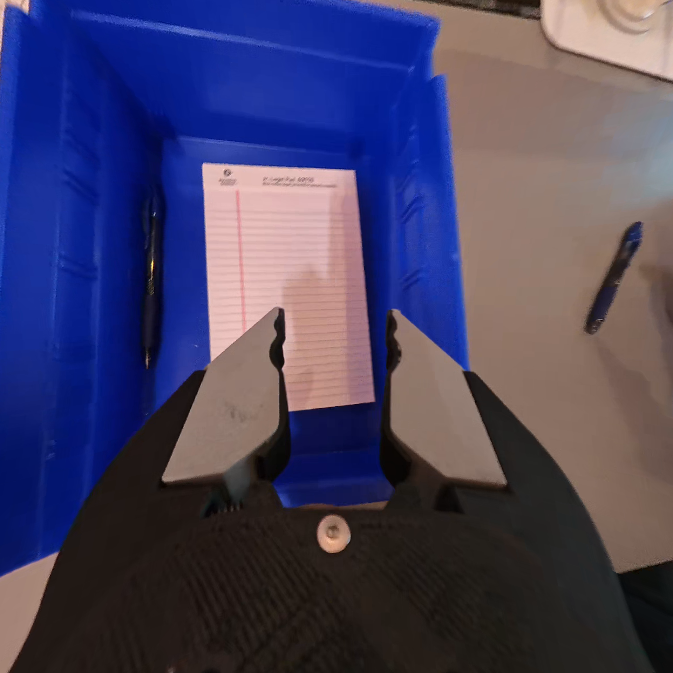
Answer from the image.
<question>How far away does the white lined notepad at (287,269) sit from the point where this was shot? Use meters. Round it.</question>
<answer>0.23 meters, roughly.</answer>
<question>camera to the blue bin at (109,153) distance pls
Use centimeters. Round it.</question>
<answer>The blue bin at (109,153) sits about 18 centimeters away.</answer>
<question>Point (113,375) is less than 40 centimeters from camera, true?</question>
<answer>yes</answer>
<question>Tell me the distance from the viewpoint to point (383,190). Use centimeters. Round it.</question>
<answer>About 23 centimeters.</answer>
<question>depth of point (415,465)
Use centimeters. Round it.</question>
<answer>Roughly 7 centimeters.</answer>
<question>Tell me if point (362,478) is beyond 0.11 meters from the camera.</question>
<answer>yes</answer>
